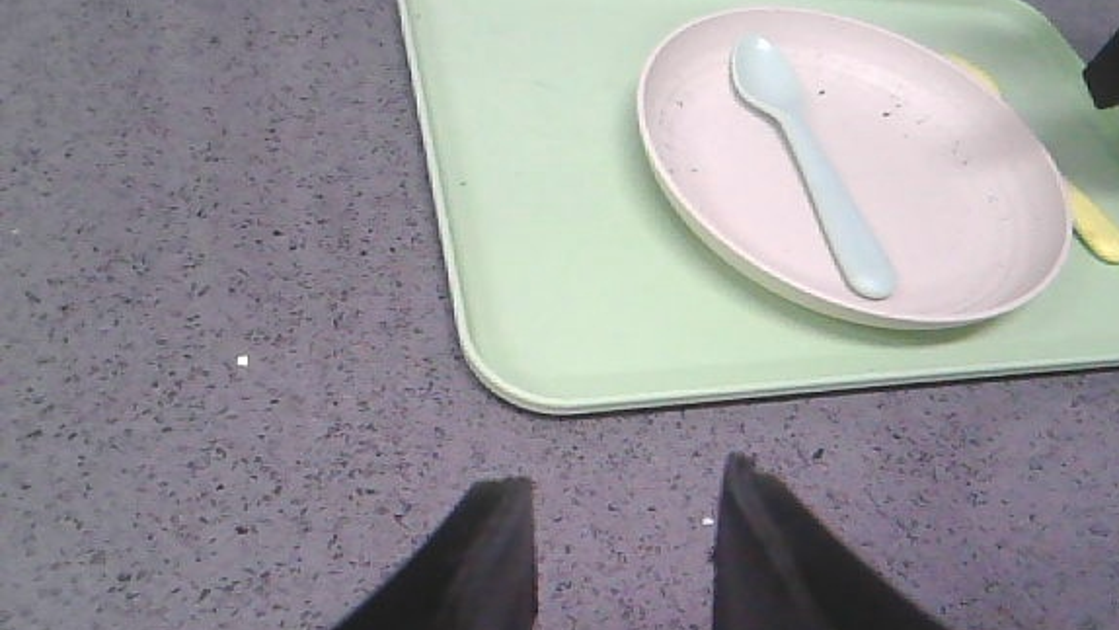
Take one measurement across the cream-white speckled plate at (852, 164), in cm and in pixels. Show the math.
True size ≈ 19.4 cm
Edges: (643, 72), (1059, 268)
Size in pixels = sqrt((1059 - 643)^2 + (268 - 72)^2) = 460 px
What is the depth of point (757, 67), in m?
0.46
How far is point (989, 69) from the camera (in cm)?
54.0
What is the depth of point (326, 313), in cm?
33.7
